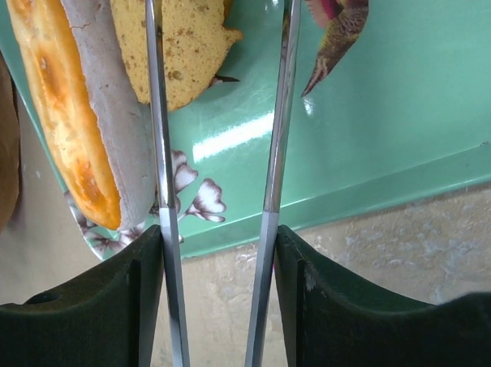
- How distant is the tray @ 428,119 from the gripper fingertips?
- approximately 10.5cm
